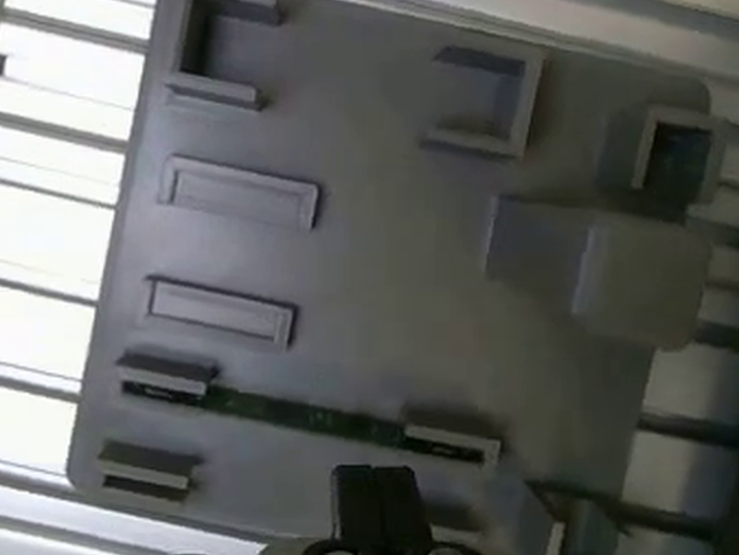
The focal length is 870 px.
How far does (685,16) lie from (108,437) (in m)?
0.280

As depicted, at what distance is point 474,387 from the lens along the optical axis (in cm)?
34.4

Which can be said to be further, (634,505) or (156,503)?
(634,505)

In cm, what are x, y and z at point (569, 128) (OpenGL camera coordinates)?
(7.6, 5.7, -33.5)

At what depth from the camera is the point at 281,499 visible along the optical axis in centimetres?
34.3

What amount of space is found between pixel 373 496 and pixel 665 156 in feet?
0.766

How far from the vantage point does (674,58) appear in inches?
13.47

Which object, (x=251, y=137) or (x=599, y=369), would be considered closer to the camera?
(x=251, y=137)

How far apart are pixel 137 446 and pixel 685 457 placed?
0.722 ft

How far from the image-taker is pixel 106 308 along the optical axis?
329 millimetres

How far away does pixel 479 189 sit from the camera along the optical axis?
1.096 ft

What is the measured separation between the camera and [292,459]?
0.341 m

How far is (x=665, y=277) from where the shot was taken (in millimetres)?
202

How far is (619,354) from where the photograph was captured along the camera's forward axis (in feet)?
1.144

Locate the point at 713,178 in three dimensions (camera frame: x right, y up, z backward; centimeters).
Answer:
(11.9, 3.4, -30.5)

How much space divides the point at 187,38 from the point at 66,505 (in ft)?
0.631

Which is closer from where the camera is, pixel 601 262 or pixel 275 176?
pixel 601 262

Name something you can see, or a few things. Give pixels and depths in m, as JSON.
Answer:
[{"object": "grey fixture plate", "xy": [378, 240], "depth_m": 0.333}]
